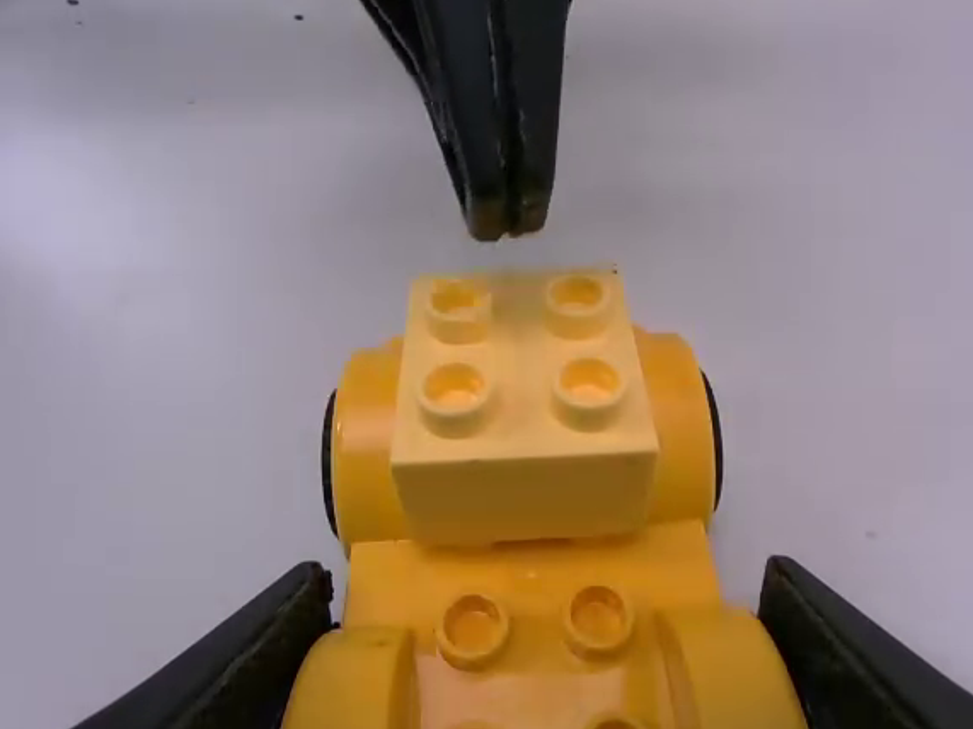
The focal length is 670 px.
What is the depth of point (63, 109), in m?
0.224
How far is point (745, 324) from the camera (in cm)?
15.0
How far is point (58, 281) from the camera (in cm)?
16.5
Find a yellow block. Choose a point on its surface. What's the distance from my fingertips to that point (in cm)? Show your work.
Where the fingertips would meet: at (548, 600), depth ≈ 9.5 cm
Yellow block: at (525, 440), depth ≈ 7.9 cm
Ahead = object depth − fingertip depth = 7.9 − 9.5 = -1.6 cm
Right of the fingertips ≈ -0.3 cm
Down from the fingertips ≈ -2.5 cm
Total distance = √(ahead² + right² + down²) = √((-1.6)² + (-0.3)² + (-2.5)²) = 3.0 cm
